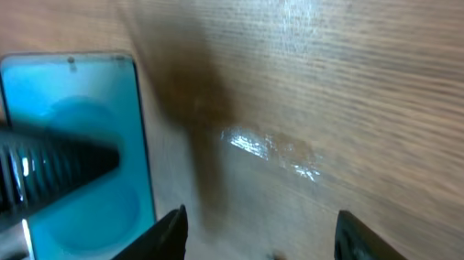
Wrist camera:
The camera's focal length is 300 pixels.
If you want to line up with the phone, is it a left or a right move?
left
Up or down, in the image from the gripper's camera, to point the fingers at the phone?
up
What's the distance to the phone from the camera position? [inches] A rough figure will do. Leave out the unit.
6
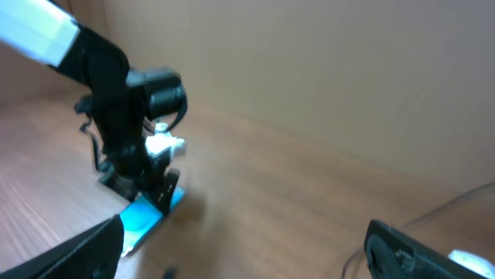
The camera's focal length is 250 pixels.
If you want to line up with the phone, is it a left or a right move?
left
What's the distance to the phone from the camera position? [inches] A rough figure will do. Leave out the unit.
16
